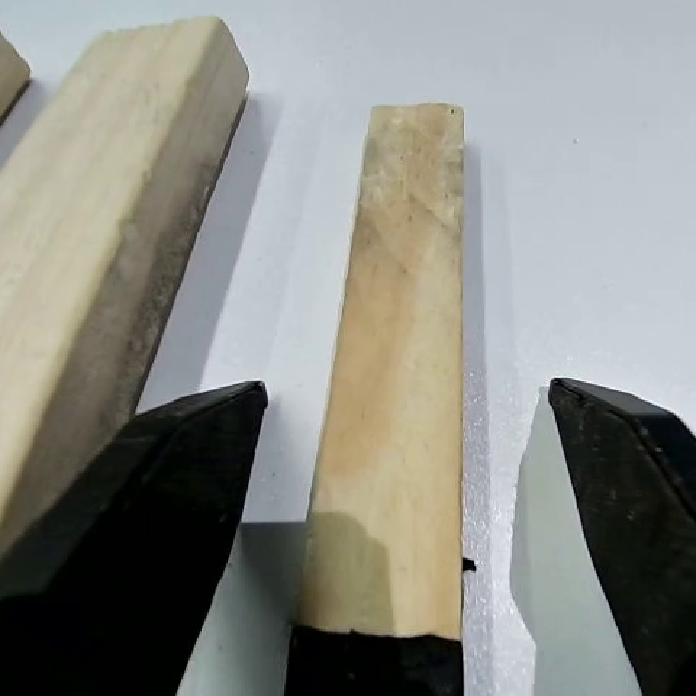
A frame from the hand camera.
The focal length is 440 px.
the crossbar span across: 2.6 centimeters.
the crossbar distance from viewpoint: 9.0 centimeters.
